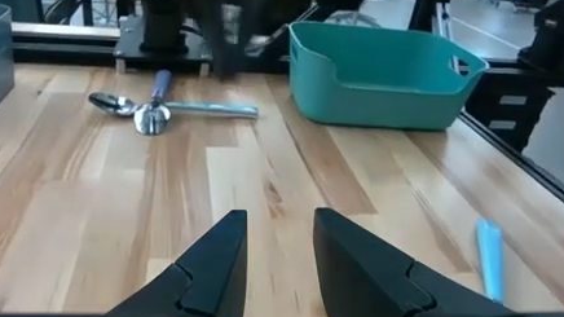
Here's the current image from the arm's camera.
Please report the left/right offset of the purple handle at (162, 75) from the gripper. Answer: For the purple handle at (162, 75): 117 mm to the left.
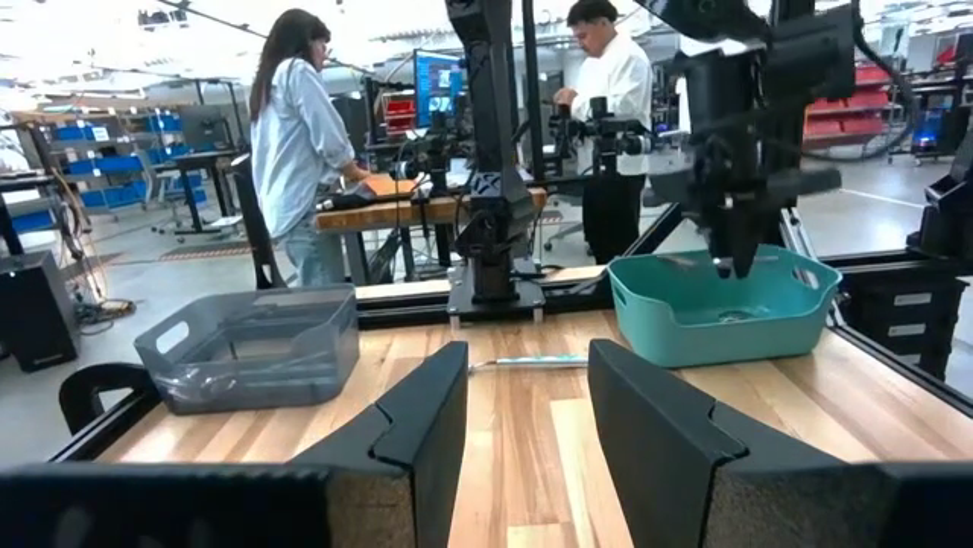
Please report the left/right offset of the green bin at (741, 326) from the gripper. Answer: For the green bin at (741, 326): 227 mm to the right.
